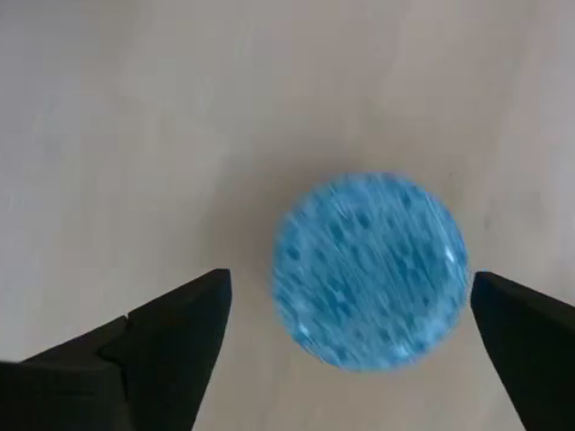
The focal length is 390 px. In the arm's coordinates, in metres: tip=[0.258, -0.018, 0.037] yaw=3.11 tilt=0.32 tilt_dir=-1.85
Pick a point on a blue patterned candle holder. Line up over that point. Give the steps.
Blue patterned candle holder: pixel (370, 253)
Spot straight below the gripper: (344, 280)
Error right in the picture: about 0.008 m
Error up in the picture: about 0.008 m
Picture right, in the arm's axes = (cos(yaw), sin(yaw)) = (cos(3.11), sin(3.11)) = (-1.000, 0.032)
Picture up, in the arm's axes = (-sin(yaw), cos(yaw)) = (-0.032, -1.000)
Move = error right * picture right + error up * picture up = 0.008 * (-1.000, 0.032) + 0.008 * (-0.032, -1.000) = (-0.008, -0.008) m
Goal = tip + move = (0.258, -0.018) + (-0.008, -0.008) = (0.250, -0.026) m
Distance to move = sqrt((-0.008)^2 + (-0.008)^2) = 0.011 m
Lined up before the move (within 0.02 m)? 0.011 < 0.02, so yes
